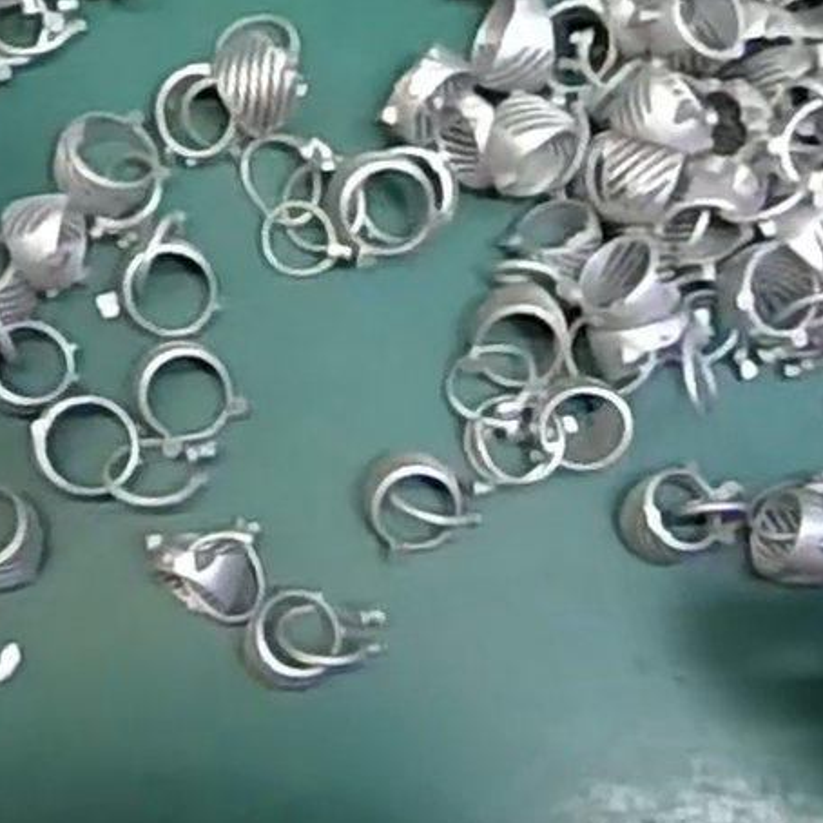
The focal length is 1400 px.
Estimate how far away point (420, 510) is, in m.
0.325
